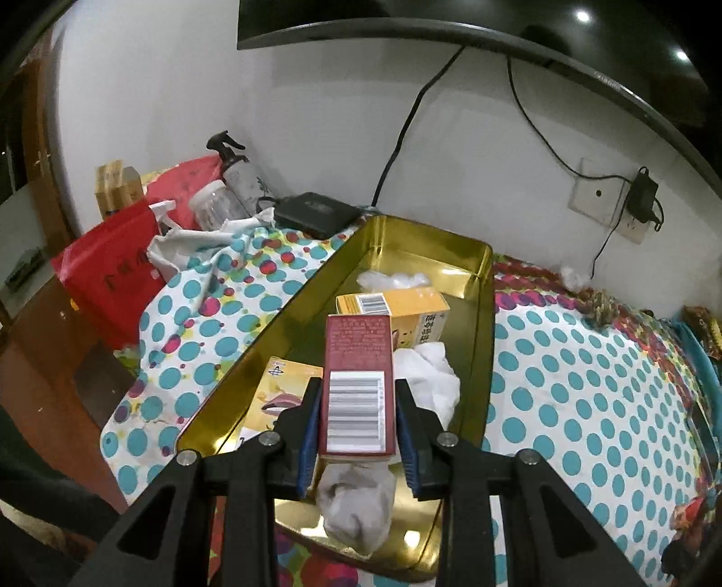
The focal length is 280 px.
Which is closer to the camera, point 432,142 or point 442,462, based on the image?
point 442,462

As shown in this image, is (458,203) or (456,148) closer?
(456,148)

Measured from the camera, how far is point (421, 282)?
254 mm

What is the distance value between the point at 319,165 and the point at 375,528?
0.484 m

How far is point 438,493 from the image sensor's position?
64mm

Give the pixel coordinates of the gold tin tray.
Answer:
[485, 325]

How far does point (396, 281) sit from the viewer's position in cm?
25.8

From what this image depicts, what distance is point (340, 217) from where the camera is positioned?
40.4 centimetres

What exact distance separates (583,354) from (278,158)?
564mm

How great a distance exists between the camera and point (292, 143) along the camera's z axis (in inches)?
16.16

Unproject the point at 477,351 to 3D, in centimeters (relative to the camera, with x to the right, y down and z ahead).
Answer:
(10.7, 3.6, 22.7)

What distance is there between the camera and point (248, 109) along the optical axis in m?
0.383

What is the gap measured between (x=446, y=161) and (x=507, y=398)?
330 mm

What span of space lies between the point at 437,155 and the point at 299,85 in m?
0.254

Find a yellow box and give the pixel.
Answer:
(397,309)

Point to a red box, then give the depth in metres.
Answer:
(358, 384), 0.107 metres

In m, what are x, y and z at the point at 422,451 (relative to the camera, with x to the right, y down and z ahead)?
(0.020, 0.041, 0.073)

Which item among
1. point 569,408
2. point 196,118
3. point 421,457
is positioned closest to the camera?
point 421,457

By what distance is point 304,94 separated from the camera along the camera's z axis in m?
0.344

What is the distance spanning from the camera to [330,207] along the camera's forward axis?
418mm
